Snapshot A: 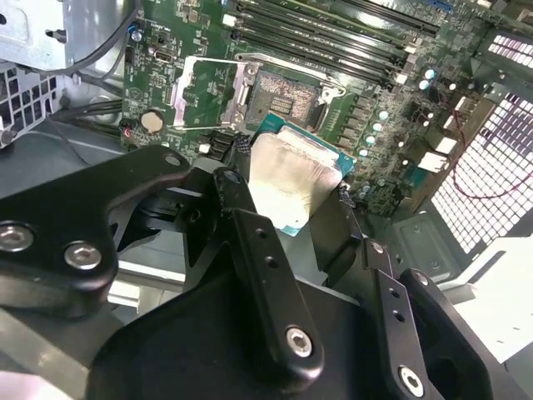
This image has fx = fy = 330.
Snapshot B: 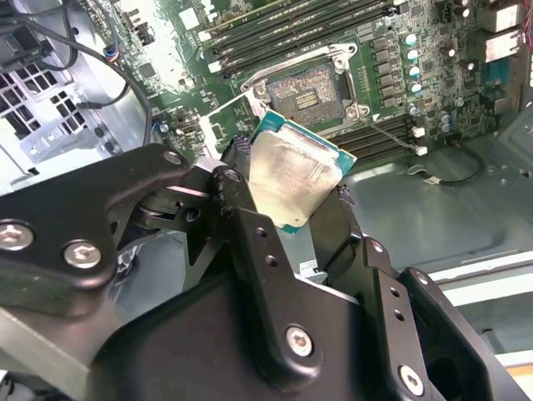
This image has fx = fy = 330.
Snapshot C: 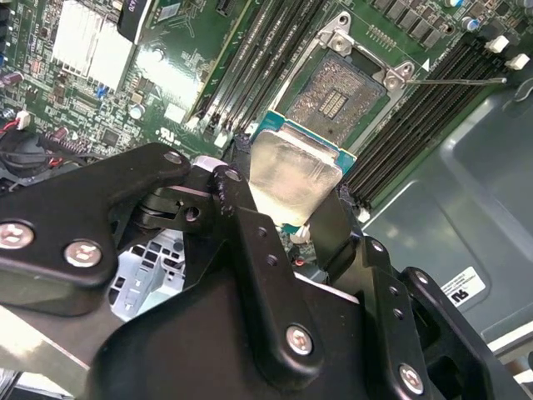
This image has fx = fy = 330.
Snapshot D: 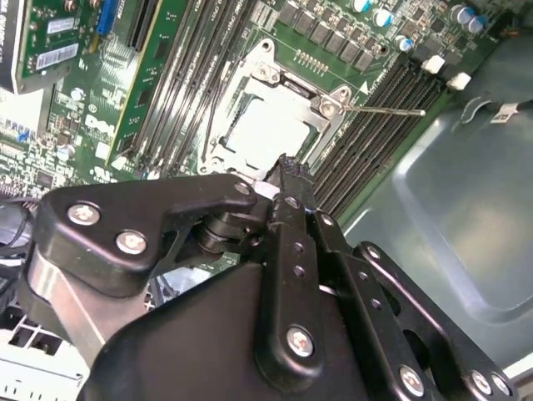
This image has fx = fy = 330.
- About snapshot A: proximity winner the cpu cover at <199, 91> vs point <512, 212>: Point <512, 212>
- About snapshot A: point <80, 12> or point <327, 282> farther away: Point <80, 12>
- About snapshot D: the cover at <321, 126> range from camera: 213 millimetres
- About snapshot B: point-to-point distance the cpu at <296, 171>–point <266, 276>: 78 millimetres
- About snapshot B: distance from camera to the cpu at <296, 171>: 144 millimetres
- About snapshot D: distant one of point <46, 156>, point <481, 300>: Point <46, 156>
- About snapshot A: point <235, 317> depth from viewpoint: 69 millimetres
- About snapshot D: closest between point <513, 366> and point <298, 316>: Point <298, 316>
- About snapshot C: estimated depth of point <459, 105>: 237 millimetres
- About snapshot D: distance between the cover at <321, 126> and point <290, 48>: 51 millimetres
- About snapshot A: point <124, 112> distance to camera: 314 millimetres
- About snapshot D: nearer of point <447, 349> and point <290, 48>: Point <447, 349>
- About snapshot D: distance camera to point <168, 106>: 211 millimetres
